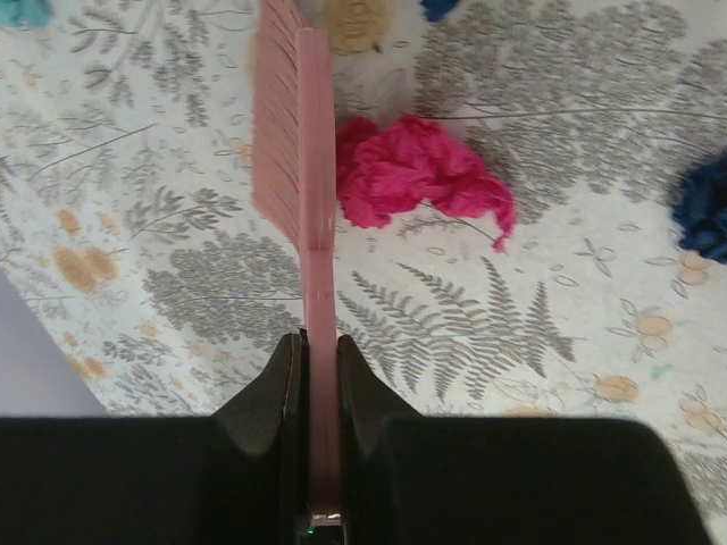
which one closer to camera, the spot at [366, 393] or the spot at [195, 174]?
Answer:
the spot at [366, 393]
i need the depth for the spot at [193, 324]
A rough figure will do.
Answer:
36 centimeters
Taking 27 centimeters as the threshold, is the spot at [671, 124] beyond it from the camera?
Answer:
no
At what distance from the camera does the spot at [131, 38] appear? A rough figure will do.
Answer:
24 centimeters
